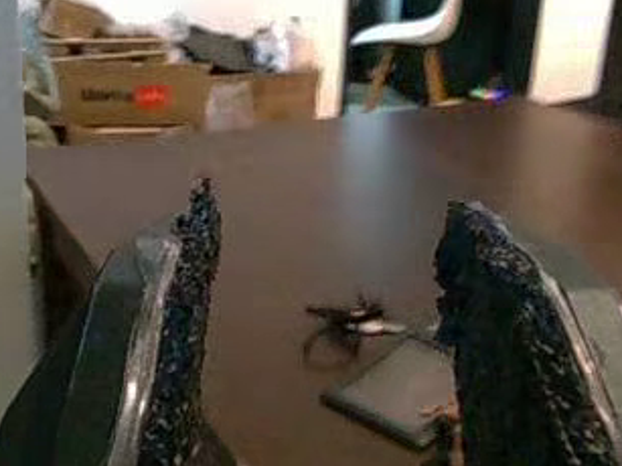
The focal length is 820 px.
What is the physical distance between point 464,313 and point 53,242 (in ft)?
2.23

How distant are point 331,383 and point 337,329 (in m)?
0.06

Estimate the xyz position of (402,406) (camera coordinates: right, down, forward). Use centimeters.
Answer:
(5.1, 9.7, 49.0)

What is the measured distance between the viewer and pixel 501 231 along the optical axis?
101 millimetres

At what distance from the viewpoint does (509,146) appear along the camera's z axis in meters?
0.98

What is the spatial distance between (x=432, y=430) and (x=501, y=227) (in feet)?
1.26

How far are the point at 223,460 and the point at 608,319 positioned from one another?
39.0cm

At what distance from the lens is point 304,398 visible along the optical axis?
1.634ft

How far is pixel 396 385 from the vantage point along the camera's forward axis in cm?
51.1

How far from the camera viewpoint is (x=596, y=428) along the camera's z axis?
76 mm

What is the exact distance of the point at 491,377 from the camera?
9.5 cm

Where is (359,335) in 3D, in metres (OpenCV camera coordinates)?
(0.031, 0.066, 0.562)

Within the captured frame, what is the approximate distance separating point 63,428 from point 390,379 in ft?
1.48

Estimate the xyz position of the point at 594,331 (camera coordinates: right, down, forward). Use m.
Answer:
(0.028, 0.009, 0.085)

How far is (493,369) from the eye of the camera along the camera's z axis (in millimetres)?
94

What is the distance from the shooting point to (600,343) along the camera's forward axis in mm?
83

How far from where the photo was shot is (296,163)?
899 millimetres
